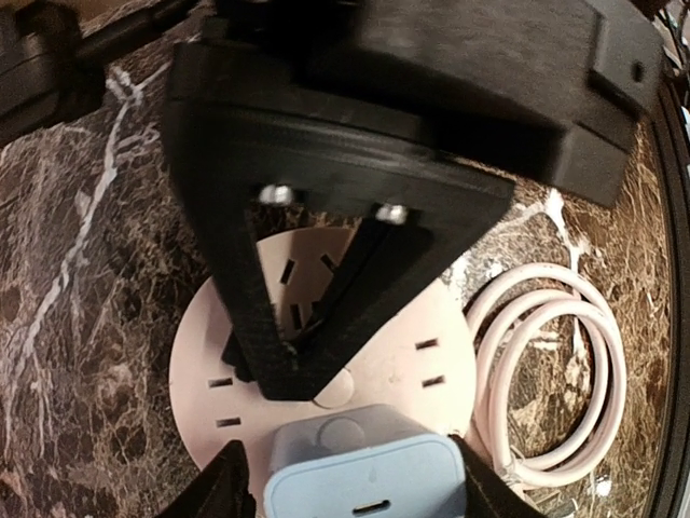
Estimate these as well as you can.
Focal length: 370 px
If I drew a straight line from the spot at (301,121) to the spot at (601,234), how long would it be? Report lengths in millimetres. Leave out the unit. 194
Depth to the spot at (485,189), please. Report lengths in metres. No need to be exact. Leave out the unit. 0.06
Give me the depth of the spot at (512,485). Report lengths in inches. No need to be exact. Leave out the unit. 5
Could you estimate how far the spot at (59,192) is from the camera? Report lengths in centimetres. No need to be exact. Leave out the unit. 14
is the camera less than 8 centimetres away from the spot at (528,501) No
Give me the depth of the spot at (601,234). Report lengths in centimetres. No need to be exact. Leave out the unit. 17
